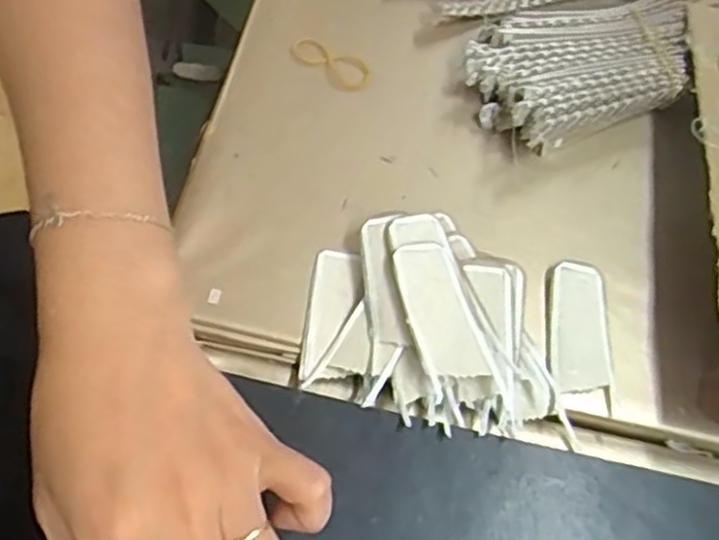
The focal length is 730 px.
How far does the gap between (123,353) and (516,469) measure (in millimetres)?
175

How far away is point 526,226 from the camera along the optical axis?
1.313ft

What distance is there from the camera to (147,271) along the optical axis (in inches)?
10.72

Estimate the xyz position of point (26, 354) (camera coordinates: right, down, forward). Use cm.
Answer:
(-18.1, 4.6, 39.8)

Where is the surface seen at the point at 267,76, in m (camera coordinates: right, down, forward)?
(-0.054, -0.113, 0.427)

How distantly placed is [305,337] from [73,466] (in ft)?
0.451

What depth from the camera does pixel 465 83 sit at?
42.8cm

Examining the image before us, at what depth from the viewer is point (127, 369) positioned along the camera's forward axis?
253 millimetres

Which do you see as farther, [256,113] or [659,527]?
[256,113]

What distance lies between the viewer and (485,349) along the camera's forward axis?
0.331 metres

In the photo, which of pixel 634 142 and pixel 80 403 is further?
pixel 634 142

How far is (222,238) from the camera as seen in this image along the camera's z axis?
37.2 cm

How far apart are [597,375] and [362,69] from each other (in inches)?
8.73

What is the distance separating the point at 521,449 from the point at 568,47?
0.241 metres

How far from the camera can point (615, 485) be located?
32.4 cm

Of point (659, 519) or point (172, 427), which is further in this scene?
point (659, 519)

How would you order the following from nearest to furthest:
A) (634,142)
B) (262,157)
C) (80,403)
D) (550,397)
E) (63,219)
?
(80,403) → (63,219) → (550,397) → (262,157) → (634,142)

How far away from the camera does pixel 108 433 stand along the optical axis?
24.0 cm

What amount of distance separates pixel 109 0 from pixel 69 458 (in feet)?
0.604

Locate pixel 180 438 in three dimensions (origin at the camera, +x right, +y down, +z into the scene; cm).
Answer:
(-6.1, 5.7, 24.8)

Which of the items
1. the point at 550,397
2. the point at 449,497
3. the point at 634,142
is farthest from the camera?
the point at 634,142

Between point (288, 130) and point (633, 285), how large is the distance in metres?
0.206

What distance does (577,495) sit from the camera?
319mm
